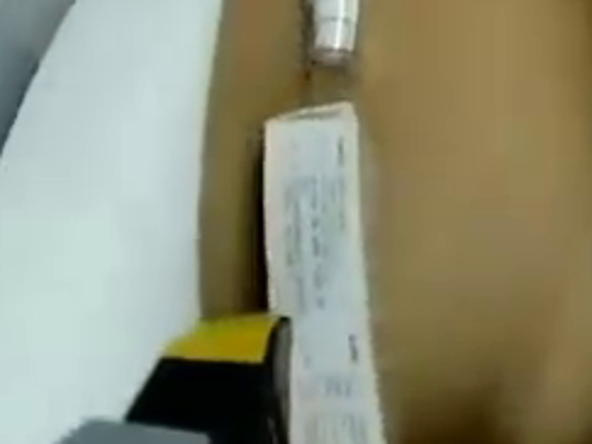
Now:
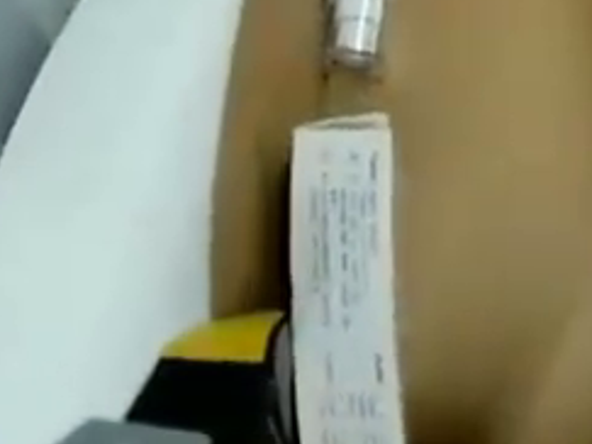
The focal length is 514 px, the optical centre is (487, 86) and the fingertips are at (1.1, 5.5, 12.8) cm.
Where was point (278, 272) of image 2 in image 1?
[256, 258]
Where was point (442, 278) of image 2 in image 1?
[420, 264]
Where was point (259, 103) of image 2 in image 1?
[241, 102]
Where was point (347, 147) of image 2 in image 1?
[316, 135]
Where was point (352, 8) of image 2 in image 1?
[329, 9]
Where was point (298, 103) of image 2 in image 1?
[281, 102]
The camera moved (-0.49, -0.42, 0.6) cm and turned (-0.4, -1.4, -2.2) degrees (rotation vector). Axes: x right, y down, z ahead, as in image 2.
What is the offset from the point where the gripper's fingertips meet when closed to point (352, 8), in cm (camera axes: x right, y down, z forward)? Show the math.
Same point in image 1: (329, 9)
Lens distortion: small
With the camera's turn undone = (329, 9) rotated by (0.4, 1.4, 2.2) degrees = (346, 0)
Shift in y = 0 - 8 = -8 px, too small to triangulate
Depth by eye: about 19.1 cm
Right of the camera: about -5.2 cm
Down from the camera: about -3.0 cm
Offset = (right, down, depth) - fingertips = (-5.2, -3.0, 19.1) - (1.1, 5.5, 12.8) = (-6.3, -8.5, 6.3) cm
Between the fingers? no
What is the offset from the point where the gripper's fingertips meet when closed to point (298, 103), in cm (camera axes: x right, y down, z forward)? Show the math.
Same point in image 1: (281, 102)
Lens distortion: too large to triangulate
Depth by eye: about 16.8 cm
Right of the camera: about -6.5 cm
Down from the camera: about 0.6 cm
Offset = (right, down, depth) - fingertips = (-6.5, 0.6, 16.8) - (1.1, 5.5, 12.8) = (-7.6, -4.9, 4.0) cm
Between the fingers? no
